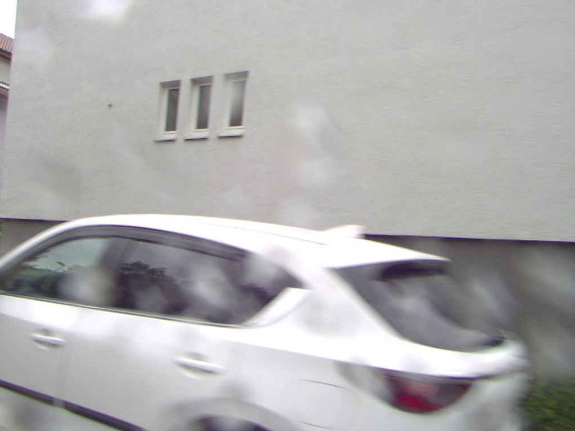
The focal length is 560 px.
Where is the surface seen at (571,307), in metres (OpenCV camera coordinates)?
(3.26, 1.03, 6.50)

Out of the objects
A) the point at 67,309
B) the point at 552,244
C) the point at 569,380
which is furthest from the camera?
the point at 552,244

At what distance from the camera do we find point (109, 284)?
9.34 ft

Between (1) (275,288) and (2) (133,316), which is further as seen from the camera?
(2) (133,316)

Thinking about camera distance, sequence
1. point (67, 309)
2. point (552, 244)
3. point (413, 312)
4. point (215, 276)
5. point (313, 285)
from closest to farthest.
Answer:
point (413, 312), point (313, 285), point (215, 276), point (67, 309), point (552, 244)

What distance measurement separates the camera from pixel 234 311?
2.41 metres

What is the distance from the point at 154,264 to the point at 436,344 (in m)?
1.39

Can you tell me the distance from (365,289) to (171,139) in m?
7.92

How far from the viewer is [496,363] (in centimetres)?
219

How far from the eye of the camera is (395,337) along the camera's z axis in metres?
2.08

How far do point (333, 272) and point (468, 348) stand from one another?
60cm

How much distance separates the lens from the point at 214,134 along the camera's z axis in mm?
9226

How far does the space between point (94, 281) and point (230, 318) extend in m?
0.91

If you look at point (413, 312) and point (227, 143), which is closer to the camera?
point (413, 312)

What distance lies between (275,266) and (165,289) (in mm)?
558

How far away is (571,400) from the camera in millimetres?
5285

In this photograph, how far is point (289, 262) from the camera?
2418 millimetres

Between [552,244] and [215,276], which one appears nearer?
[215,276]

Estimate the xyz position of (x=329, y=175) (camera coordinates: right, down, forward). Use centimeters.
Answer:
(59, -54, 814)

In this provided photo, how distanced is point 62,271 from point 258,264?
1219 mm

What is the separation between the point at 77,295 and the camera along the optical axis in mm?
2842

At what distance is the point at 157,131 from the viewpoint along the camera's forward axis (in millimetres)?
9900

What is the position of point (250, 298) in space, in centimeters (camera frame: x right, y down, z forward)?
(-17, 36, 246)
